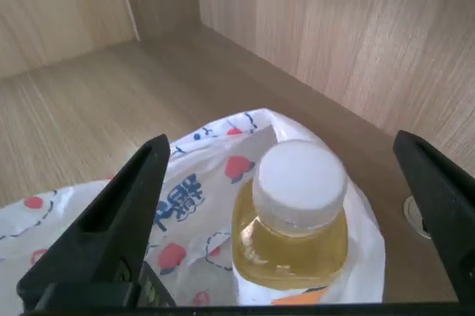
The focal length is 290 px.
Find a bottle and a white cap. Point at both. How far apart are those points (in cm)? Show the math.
Bottle: at (288, 219), depth ≈ 11.3 cm
White cap: at (300, 175), depth ≈ 11.9 cm
Difference across the image ≈ 1.8 cm
Depth difference = 11.9 - 11.3 = 0.6 cm
Distance = sqrt(difference across the image^2 + depth difference^2) = sqrt(1.8^2 + 0.6^2) = 1.9 cm
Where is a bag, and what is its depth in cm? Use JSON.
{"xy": [216, 154], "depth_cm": 25.4}
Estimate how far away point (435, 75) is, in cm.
31.8
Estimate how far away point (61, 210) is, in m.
0.21
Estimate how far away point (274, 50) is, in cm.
50.2
